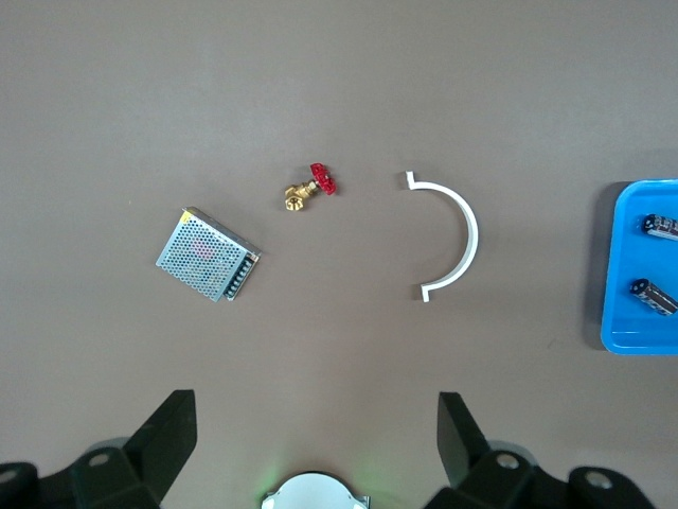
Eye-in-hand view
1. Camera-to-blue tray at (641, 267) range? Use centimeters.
The camera is separated from the blue tray at (641, 267) by 62.4 centimetres.
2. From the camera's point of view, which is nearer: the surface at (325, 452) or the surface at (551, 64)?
Between the surface at (325, 452) and the surface at (551, 64), the lens is nearest to the surface at (551, 64).
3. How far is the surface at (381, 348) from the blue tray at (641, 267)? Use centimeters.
As the crow flies, the surface at (381, 348) to the blue tray at (641, 267) is 41.9 centimetres.
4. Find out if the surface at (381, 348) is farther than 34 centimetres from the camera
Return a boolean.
true
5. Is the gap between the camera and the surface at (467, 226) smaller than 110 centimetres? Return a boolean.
true
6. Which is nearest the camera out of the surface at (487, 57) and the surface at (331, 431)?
Of the surface at (487, 57) and the surface at (331, 431), the camera is closer to the surface at (487, 57).
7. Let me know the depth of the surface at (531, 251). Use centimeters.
The surface at (531, 251) has a depth from the camera of 62.9 centimetres.
